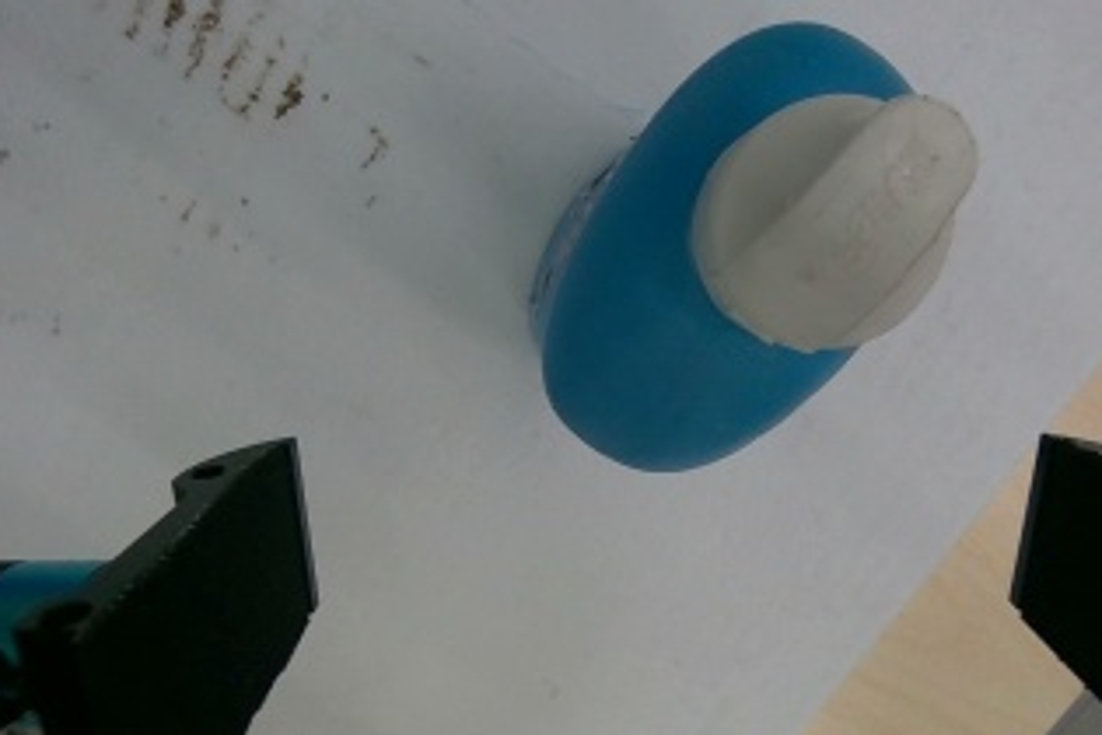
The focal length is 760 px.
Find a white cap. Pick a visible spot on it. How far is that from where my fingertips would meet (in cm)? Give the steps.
Where the fingertips would meet: pixel (639, 463), depth ≈ 11.2 cm
White cap: pixel (834, 190), depth ≈ 8.9 cm
Ahead = object depth - fingertip depth = 8.9 - 11.2 = -2.3 cm
Right of the fingertips ≈ 2.1 cm
Down from the fingertips ≈ -3.3 cm
Total distance = √(ahead² + right² + down²) = √((-2.3)² + 2.1² + (-3.3)²) = 4.5 cm
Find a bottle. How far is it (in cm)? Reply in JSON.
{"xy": [746, 250], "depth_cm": 9.6}
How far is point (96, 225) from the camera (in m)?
0.269
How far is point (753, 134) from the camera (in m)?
0.096
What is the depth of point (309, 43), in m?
0.263
